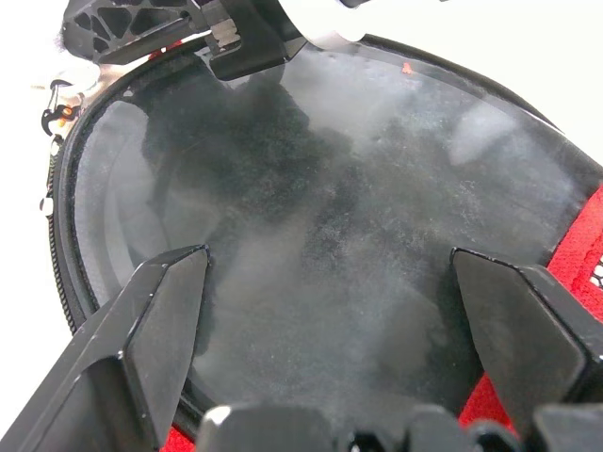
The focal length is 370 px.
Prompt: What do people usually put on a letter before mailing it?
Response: A postage stamp

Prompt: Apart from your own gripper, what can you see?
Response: A dark round surface, red fabric, a black cord

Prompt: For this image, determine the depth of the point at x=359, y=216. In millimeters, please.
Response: 120

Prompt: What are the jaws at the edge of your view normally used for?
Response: Gripping and picking things up

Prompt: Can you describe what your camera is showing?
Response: My gripper is open over a large, round, dark and slightly shiny surface with a black rim, with some red fabric at the lower right and a white background.

